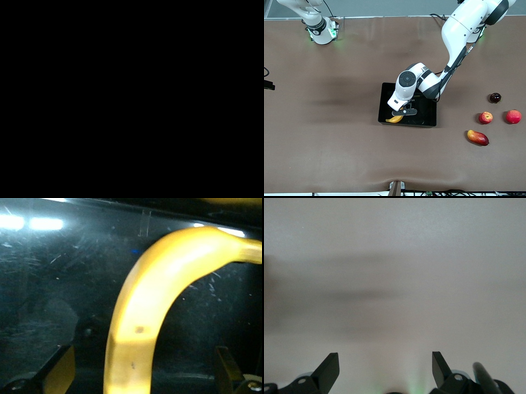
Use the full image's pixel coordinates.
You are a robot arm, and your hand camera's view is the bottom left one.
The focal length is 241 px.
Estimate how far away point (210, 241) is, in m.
0.168
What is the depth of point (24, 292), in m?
0.192
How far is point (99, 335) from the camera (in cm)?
20.0
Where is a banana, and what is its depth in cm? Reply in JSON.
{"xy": [145, 323], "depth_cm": 15.9}
